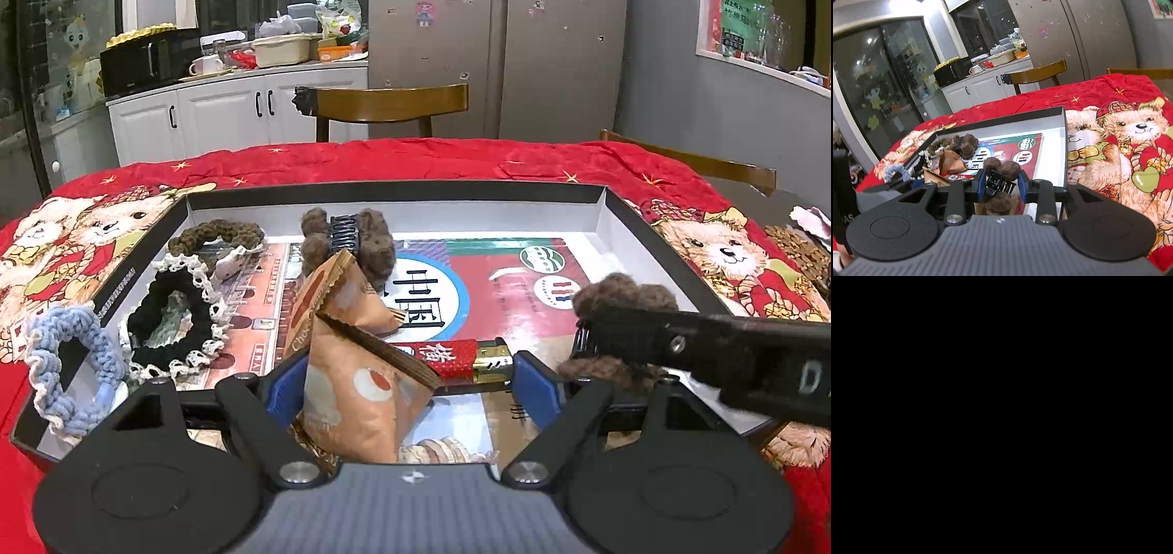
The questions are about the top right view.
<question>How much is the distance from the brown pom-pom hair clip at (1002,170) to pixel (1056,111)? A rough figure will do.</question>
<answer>around 172 mm</answer>
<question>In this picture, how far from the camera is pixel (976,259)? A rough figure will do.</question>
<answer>around 36 mm</answer>
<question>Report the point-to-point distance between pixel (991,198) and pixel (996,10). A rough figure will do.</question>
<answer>around 2343 mm</answer>
